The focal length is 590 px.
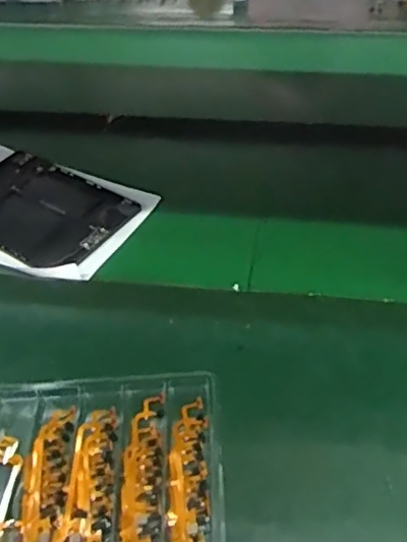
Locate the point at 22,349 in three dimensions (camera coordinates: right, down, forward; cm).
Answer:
(-19.1, 8.4, 64.0)

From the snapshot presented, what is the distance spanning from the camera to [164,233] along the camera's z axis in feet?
2.46

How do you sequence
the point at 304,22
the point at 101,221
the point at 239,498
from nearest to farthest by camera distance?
1. the point at 239,498
2. the point at 101,221
3. the point at 304,22

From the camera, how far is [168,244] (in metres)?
0.74

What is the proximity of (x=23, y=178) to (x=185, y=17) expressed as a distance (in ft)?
1.78

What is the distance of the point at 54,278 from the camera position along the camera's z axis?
0.70 metres

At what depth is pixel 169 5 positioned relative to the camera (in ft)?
4.02

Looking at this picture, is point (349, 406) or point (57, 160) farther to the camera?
point (57, 160)

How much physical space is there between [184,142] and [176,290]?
0.30 m

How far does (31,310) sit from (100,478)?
0.22m

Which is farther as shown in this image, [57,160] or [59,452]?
[57,160]

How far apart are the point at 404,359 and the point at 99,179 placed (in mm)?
475

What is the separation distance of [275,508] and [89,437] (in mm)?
184

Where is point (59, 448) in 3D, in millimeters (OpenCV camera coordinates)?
(-135, 168, 562)

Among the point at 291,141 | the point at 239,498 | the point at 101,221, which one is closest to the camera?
the point at 239,498

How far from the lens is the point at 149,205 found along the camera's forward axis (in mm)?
788

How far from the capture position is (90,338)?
641 millimetres

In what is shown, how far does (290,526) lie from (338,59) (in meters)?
0.87

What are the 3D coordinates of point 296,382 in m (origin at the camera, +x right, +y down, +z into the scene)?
(0.093, 0.112, 0.581)

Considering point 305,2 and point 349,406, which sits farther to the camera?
point 305,2

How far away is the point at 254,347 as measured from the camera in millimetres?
611

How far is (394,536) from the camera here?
0.48m

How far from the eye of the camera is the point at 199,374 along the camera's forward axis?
595 mm
